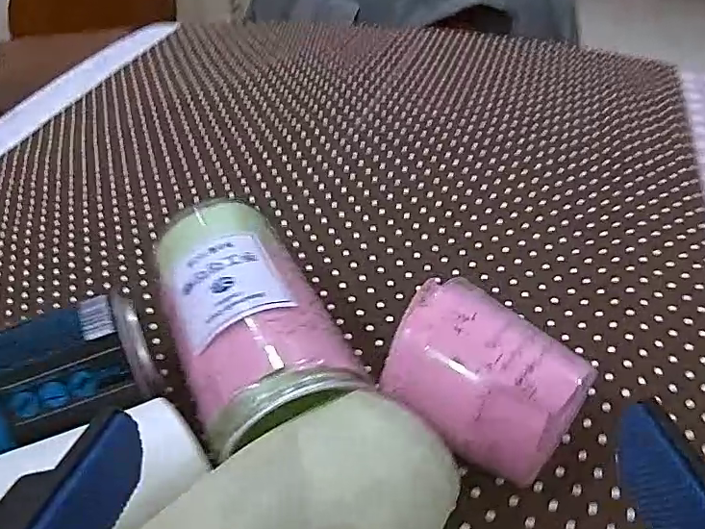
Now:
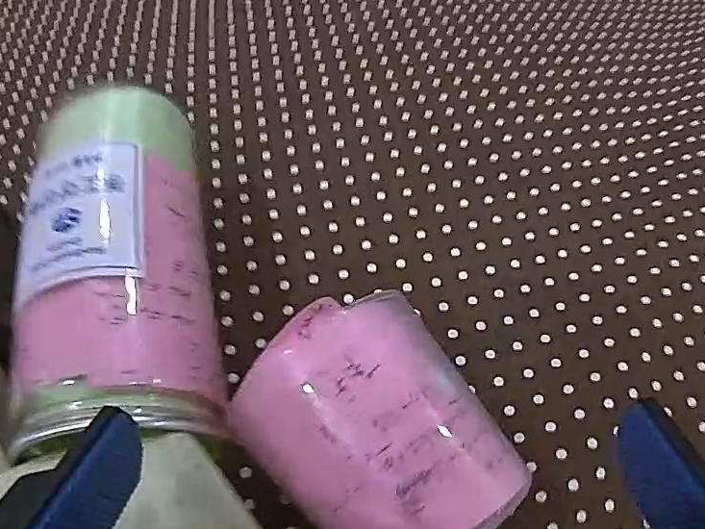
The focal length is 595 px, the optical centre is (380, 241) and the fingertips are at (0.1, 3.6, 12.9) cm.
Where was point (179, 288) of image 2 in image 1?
[318, 312]
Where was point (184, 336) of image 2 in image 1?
[334, 338]
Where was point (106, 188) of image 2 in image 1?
[244, 260]
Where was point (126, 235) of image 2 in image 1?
[272, 284]
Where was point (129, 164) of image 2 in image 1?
[252, 245]
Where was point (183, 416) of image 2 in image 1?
[354, 380]
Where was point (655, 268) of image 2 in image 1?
[630, 266]
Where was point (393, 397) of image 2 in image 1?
[492, 328]
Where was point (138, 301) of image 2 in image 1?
[297, 320]
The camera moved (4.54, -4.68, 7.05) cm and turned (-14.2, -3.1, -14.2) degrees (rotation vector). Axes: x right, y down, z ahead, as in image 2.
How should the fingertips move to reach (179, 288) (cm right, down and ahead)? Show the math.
Match in image 1: (318, 312)
Lens distortion: small
With the camera's turn undone = (318, 312) rotated by (14.2, 3.1, 14.2) degrees = (353, 152)
Disparity in x = 353 - 179 = 174 px
Pixels from centre = 353 - 380 = -27 px
Depth = (focal length * move right - pixels from centre * move ahead) / disparity = (595 * 4.54 - (-27) * 7.05) / 174 = (2701.3 - (-190.35)) / 174 = 2891.65 / 174 = 16.6 cm
Right of the camera: about -5.8 cm
Down from the camera: about 1.4 cm
Offset = (right, down, depth) - fingertips = (-5.8, 1.4, 16.6) - (0.1, 3.6, 12.9) = (-5.9, -2.2, 3.7) cm
If I closed now, would that point be between the fingertips? no
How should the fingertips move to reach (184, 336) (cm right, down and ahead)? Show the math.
Match in image 1: (334, 338)
Lens distortion: small
With the camera's turn undone = (334, 338) rotated by (14.2, 3.1, 14.2) degrees = (362, 181)
Disparity in x = 362 - 184 = 178 px
Pixels from centre = 362 - 380 = -18 px
Depth = (focal length * move right - pixels from centre * move ahead) / disparity = (595 * 4.54 - (-18) * 7.05) / 178 = (2701.3 - (-126.9)) / 178 = 2828.2 / 178 = 15.9 cm
Right of the camera: about -5.5 cm
Down from the camera: about 2.7 cm
Offset = (right, down, depth) - fingertips = (-5.5, 2.7, 15.9) - (0.1, 3.6, 12.9) = (-5.6, -0.9, 3.0) cm
If I closed now, would that point be between the fingertips? no
